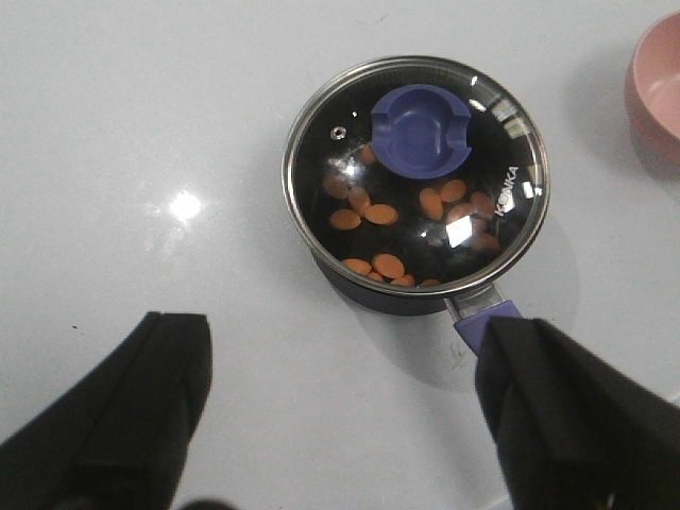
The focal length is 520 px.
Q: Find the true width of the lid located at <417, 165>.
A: 0.170 m.
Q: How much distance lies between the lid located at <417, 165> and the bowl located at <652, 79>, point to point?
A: 0.278 m.
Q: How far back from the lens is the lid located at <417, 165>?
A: 0.289 m.
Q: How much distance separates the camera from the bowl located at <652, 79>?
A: 0.438 m.
